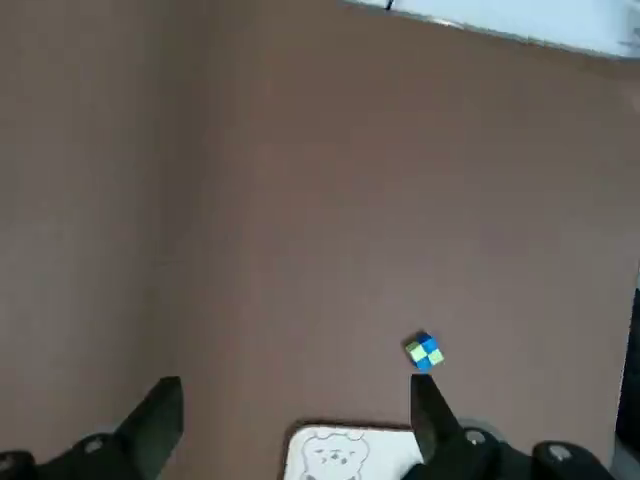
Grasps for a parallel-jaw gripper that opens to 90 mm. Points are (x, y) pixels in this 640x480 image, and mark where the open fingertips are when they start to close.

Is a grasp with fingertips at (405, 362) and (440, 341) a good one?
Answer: Yes

